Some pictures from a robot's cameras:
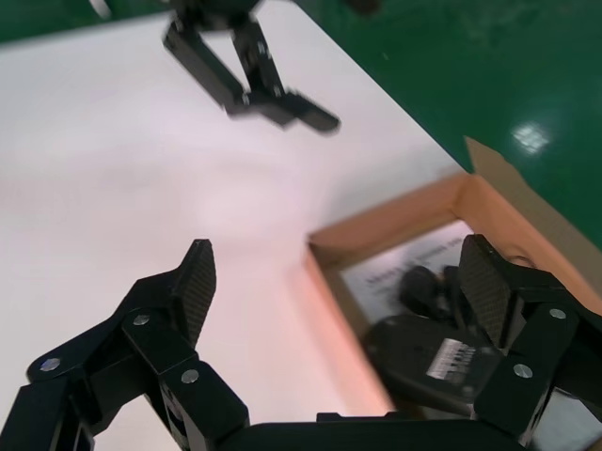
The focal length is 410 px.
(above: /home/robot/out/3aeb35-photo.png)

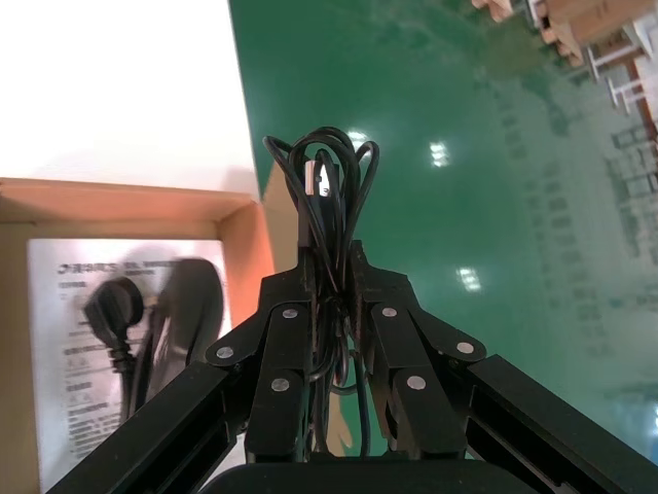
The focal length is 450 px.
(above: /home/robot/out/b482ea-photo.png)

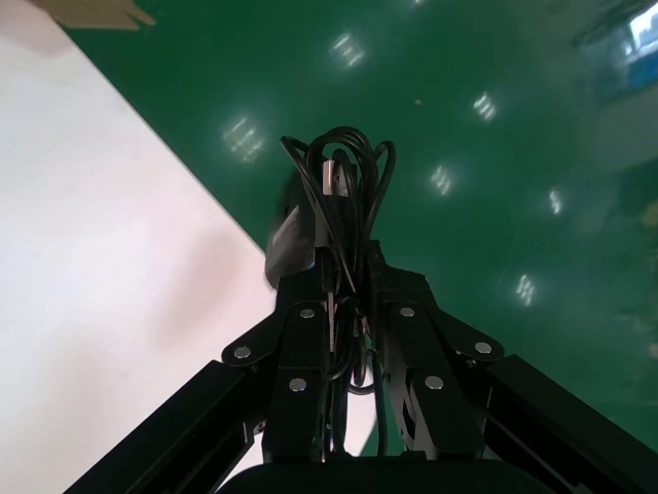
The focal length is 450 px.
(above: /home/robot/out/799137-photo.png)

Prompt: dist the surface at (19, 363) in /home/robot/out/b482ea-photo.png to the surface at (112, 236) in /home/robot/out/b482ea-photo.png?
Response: 8.6cm

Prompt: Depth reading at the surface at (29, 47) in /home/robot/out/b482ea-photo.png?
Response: 25.8cm

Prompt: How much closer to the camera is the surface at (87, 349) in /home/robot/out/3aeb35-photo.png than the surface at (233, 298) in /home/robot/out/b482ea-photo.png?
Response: 22.2cm

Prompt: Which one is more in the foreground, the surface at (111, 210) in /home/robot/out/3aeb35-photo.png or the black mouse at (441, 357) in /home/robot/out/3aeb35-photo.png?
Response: the black mouse at (441, 357) in /home/robot/out/3aeb35-photo.png

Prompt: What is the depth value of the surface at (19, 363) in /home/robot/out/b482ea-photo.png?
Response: 22.1cm

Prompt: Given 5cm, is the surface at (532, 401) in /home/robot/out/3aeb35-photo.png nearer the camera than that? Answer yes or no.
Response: no

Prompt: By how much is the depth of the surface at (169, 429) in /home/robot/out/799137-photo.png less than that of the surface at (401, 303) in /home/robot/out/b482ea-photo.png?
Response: 4.3cm

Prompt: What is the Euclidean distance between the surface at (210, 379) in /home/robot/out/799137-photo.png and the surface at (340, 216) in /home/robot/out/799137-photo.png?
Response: 7.7cm

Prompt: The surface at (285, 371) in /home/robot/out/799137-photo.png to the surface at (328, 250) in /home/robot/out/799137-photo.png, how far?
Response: 6.3cm

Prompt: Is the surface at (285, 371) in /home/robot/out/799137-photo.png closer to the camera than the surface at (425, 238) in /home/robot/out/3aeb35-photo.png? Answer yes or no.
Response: yes

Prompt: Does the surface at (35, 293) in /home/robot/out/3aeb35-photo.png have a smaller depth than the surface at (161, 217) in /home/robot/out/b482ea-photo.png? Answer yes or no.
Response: no

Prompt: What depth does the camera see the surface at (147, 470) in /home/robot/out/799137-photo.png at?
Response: 6.8cm

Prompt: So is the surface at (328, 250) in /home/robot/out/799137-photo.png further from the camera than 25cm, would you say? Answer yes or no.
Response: no

